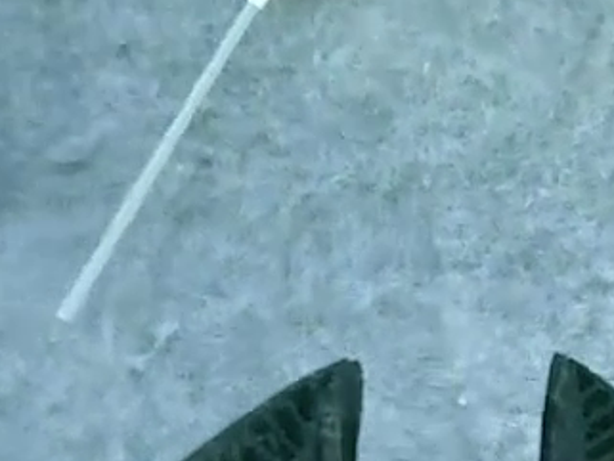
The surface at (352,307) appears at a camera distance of 0.209 metres.
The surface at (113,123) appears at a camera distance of 0.218 metres.
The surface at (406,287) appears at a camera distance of 0.206 metres.
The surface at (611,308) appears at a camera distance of 0.195 metres.
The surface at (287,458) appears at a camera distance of 0.110 metres.
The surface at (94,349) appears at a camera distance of 0.223 metres.
